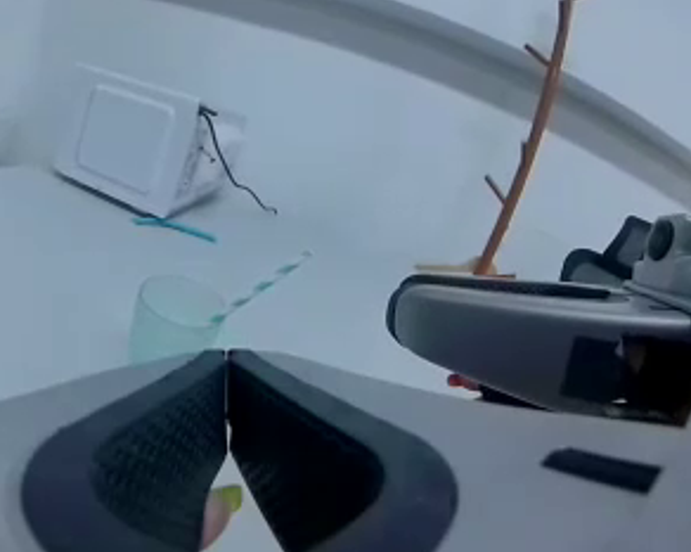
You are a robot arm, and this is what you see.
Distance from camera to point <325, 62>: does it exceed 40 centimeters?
Yep.
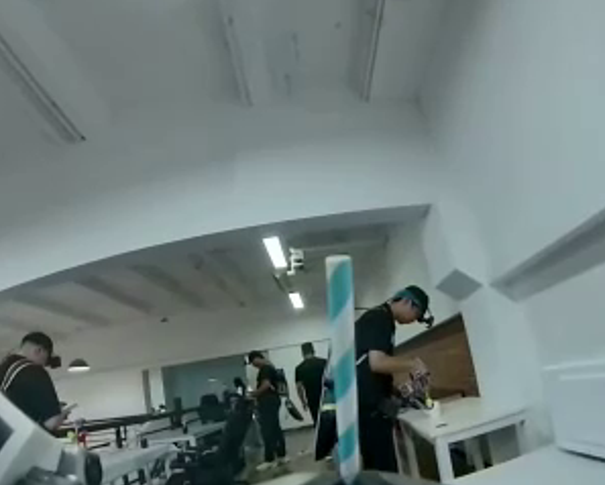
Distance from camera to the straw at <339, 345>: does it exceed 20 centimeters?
Nope.
